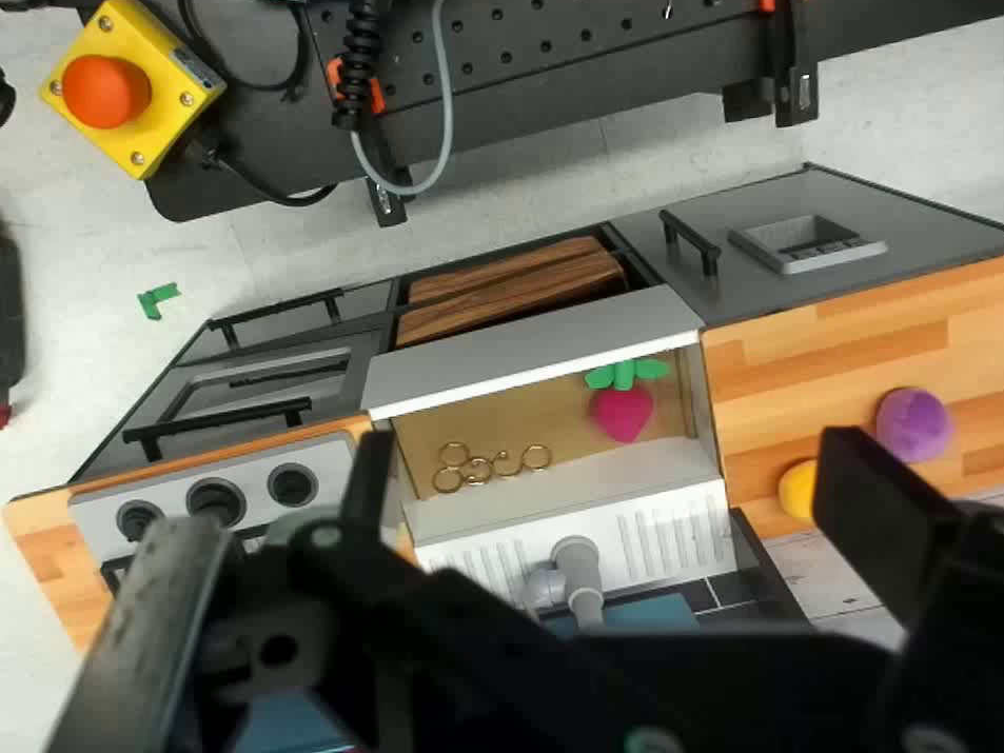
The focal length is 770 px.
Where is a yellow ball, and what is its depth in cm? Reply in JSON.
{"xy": [796, 480], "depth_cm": 76.6}
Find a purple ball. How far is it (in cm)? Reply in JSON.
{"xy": [914, 430], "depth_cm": 72.3}
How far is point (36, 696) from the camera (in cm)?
163.1
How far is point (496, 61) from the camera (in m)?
0.627
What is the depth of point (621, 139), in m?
1.212
